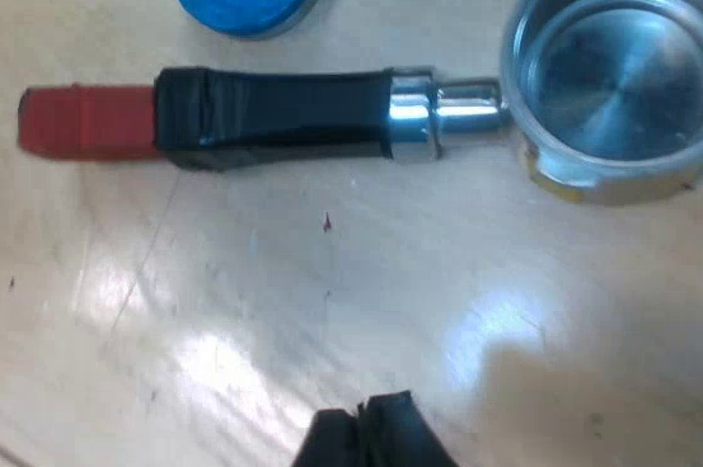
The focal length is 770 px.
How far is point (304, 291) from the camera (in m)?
0.240
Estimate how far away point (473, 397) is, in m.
0.226
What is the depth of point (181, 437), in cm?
25.2
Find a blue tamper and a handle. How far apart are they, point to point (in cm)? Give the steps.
Blue tamper: at (239, 0), depth ≈ 23.2 cm
Handle: at (219, 118), depth ≈ 21.9 cm
Difference across the image ≈ 3.8 cm
Depth difference = 23.2 - 21.9 = 1.3 cm
Straight-line distance = √(difference across the image² + depth difference²) = √(3.8² + 1.3²) = 4.0 cm
